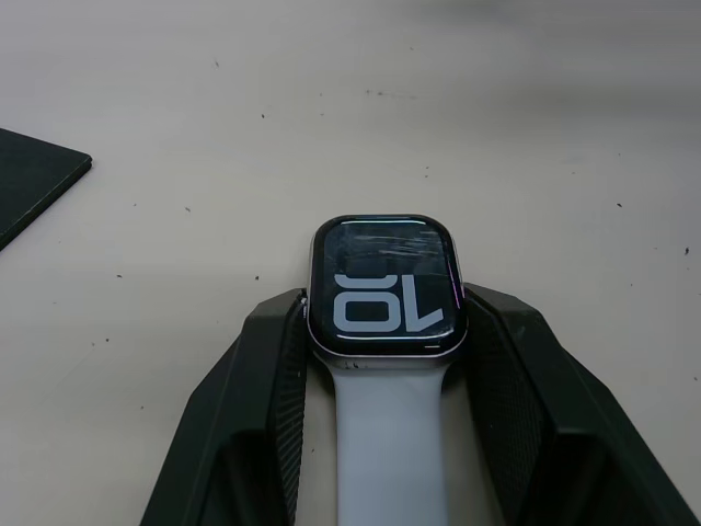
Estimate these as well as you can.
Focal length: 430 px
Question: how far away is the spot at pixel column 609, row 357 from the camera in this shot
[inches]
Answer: About 3.7 in from the camera.

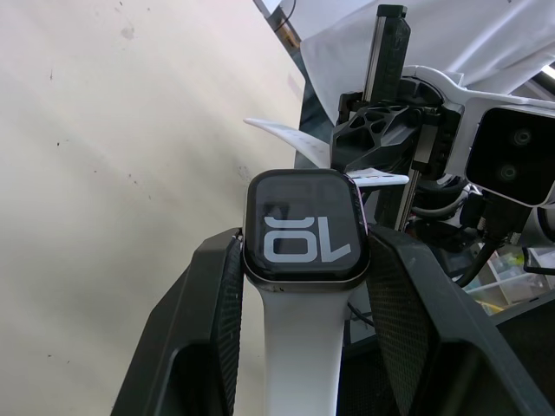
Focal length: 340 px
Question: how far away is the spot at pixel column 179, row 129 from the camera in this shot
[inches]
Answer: About 9.9 in from the camera.

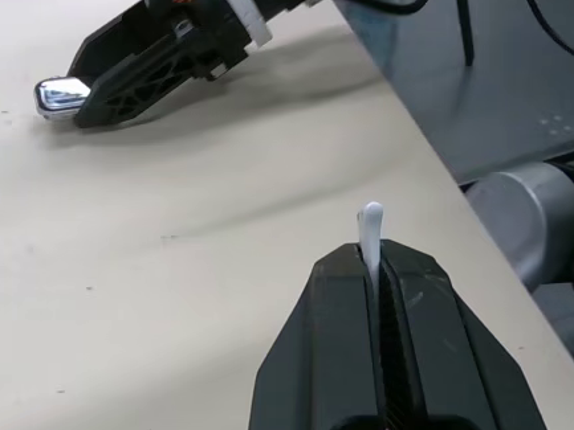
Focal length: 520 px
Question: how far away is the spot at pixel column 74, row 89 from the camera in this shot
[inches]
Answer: About 11.8 in from the camera.

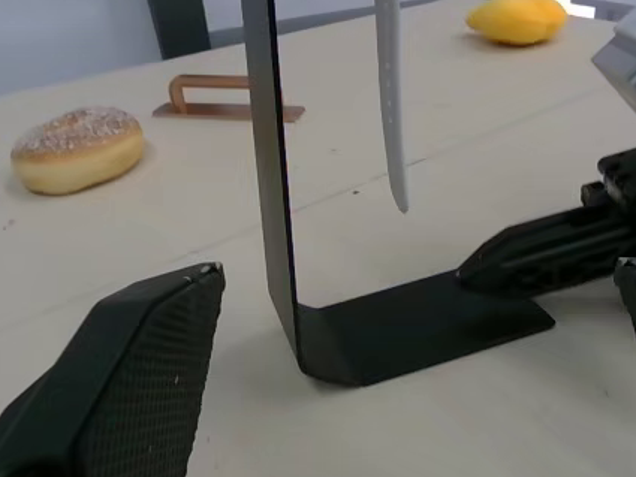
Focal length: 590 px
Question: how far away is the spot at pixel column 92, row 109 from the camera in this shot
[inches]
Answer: About 17.6 in from the camera.

